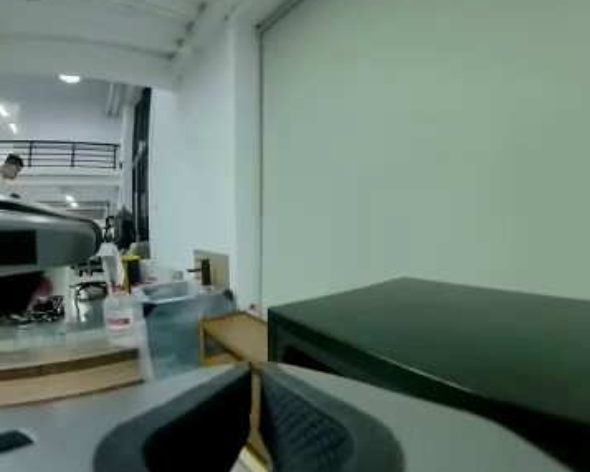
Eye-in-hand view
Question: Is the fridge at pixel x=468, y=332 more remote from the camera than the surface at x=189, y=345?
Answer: nope

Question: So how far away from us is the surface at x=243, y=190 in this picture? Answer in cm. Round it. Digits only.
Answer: 148

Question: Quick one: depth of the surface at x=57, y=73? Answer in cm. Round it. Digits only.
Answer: 146

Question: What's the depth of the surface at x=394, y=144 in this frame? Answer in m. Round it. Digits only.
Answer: 0.97

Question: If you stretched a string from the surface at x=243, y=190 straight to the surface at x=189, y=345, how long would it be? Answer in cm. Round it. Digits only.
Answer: 96

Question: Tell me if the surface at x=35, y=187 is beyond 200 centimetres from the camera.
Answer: yep

